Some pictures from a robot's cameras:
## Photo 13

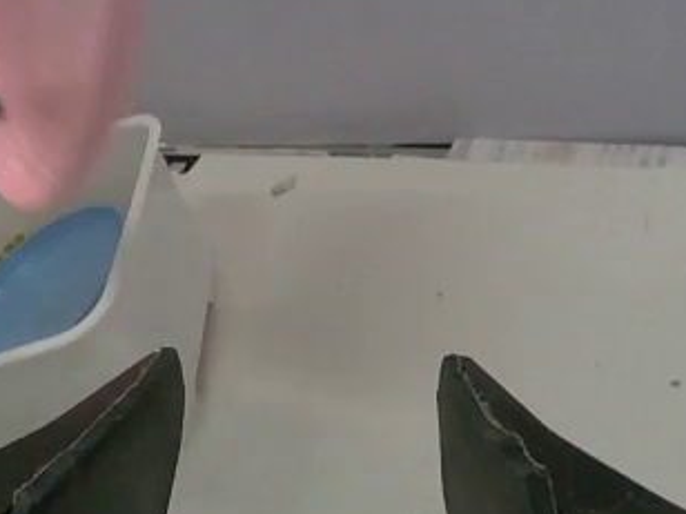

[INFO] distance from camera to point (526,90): 0.80 meters.
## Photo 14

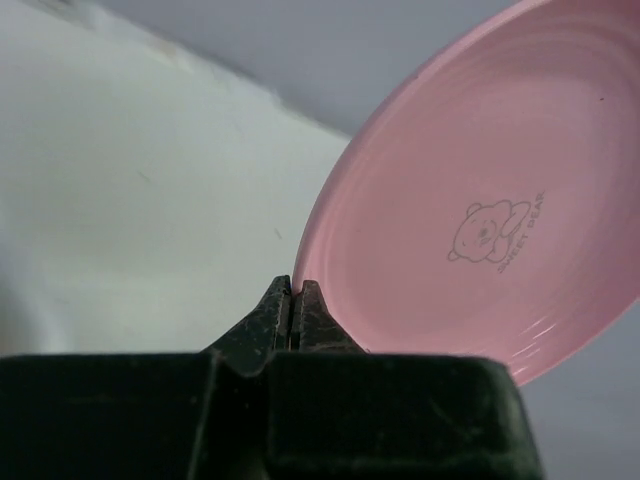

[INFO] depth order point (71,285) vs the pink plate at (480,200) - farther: Point (71,285).
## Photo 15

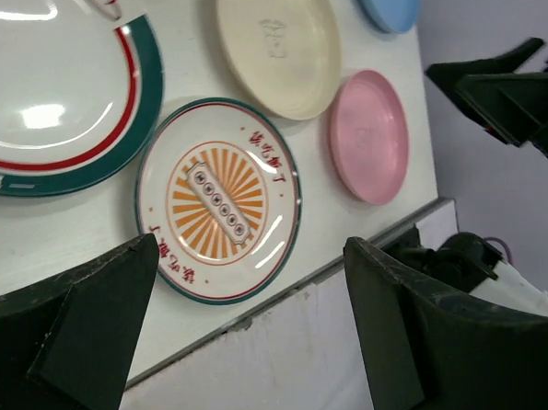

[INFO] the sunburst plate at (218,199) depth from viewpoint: 0.36 meters.
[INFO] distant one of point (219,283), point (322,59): Point (322,59).
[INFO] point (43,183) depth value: 0.24 meters.
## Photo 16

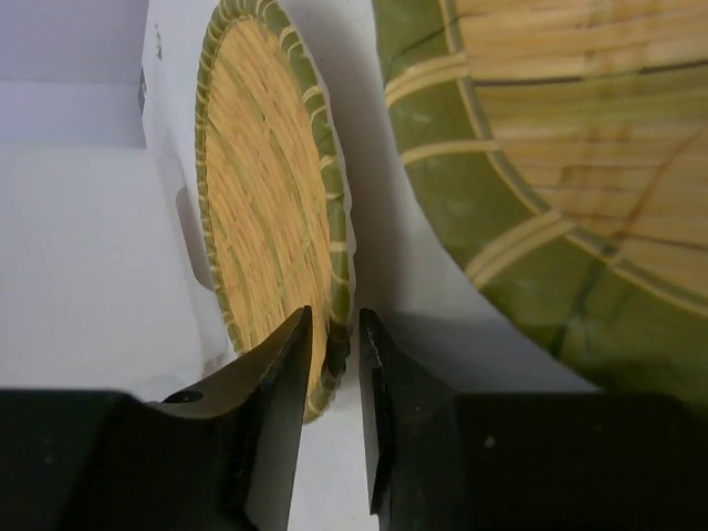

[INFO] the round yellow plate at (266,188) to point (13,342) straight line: 0.23 meters.
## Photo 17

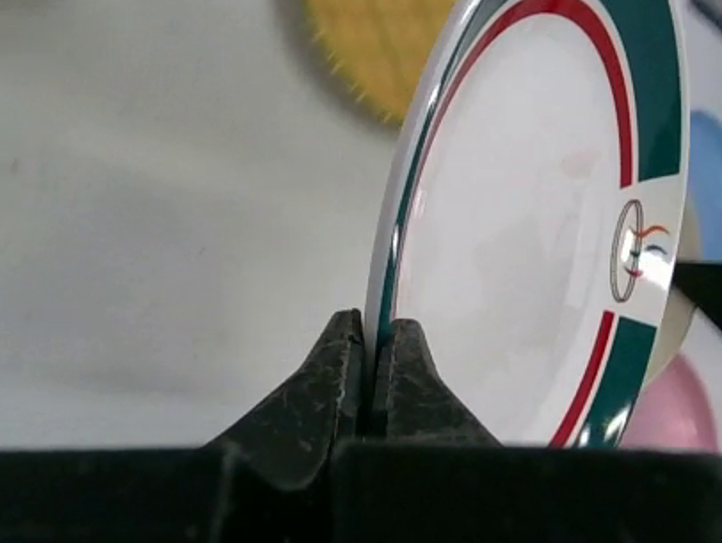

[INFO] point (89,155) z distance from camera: 0.34 meters.
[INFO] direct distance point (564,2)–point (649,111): 0.07 meters.
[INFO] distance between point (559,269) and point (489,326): 0.04 meters.
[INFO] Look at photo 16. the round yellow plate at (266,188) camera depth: 0.20 meters.
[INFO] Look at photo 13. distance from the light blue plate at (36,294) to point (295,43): 0.36 meters.
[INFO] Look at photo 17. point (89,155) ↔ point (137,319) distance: 0.08 meters.
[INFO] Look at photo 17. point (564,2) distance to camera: 0.19 meters.
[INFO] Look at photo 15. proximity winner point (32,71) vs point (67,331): Point (67,331).
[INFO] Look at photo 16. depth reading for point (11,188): 0.34 meters.
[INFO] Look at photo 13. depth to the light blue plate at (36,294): 0.74 meters.
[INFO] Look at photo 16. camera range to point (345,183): 0.12 meters.
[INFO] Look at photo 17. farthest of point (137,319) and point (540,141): Point (137,319).
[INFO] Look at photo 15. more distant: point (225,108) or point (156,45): Point (225,108).
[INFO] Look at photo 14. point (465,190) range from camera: 0.15 meters.
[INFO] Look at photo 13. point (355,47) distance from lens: 0.86 meters.
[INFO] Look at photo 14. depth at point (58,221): 0.38 meters.
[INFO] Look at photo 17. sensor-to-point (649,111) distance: 0.24 meters.
